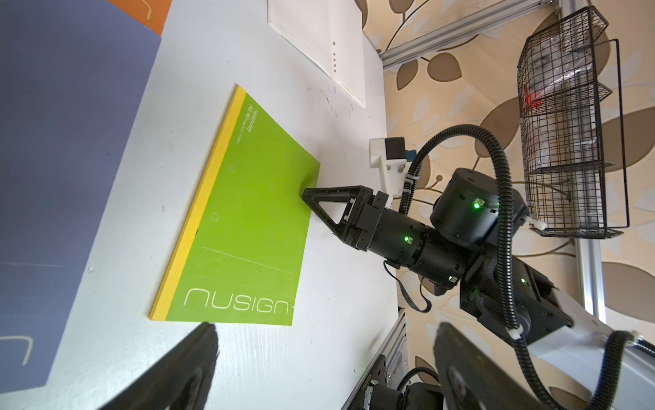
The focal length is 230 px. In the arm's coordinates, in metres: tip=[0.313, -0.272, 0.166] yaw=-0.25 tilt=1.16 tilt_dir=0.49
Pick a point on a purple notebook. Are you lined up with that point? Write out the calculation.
Purple notebook: at (70, 177)
Where the gripper would land if lowered vertically: (157, 298)
Offset right in the picture ≈ -0.056 m
Offset up in the picture ≈ 0.072 m
Picture right, in the arm's axes = (cos(yaw), sin(yaw)) = (cos(-0.25), sin(-0.25)) = (0.969, -0.247)
Picture up, in the arm's axes = (-sin(yaw), cos(yaw)) = (0.247, 0.969)
Move = offset right × picture right + offset up × picture up = -0.056 × (0.969, -0.247) + 0.072 × (0.247, 0.969) = (-0.036, 0.084) m
Target = tip + move = (0.313, -0.272) + (-0.036, 0.084) = (0.277, -0.188) m
Length of the move = √((-0.036)² + 0.084²) = 0.091 m
Lined up (within 0.02 m)? 0.091 ≥ 0.02, so no
